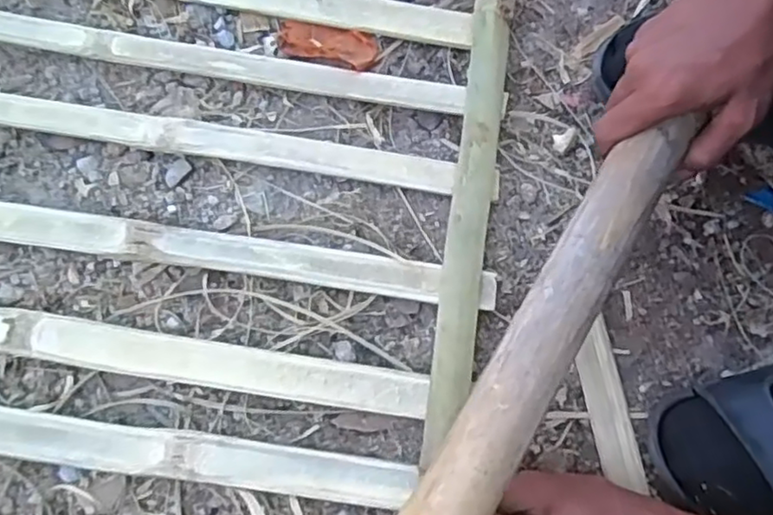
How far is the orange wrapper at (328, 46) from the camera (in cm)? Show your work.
Edges: (277, 38), (380, 54)
True size ≈ 8.2 cm
Size in pixels = √((380 − 277)² + (54 − 38)²) = 104 px
Focal length ≈ 650 px
Depth = focal length × true size ÷ size in pixels = 650 × 8.2 ÷ 104 = 51.2 cm
